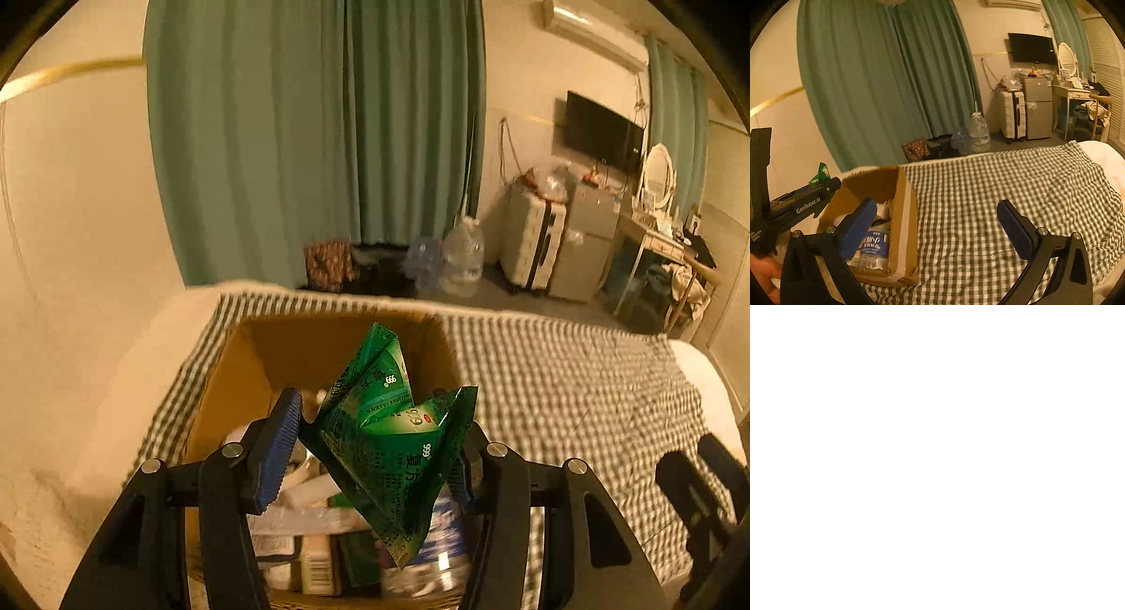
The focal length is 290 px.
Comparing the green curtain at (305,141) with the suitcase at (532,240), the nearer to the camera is the green curtain.
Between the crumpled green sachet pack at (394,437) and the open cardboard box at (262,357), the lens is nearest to the crumpled green sachet pack.
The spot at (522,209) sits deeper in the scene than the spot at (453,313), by 843 mm.
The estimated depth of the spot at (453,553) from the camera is 137 mm.
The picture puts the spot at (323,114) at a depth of 1224 mm.
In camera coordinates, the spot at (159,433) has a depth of 316 mm.
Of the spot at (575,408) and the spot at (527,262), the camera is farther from the spot at (527,262).
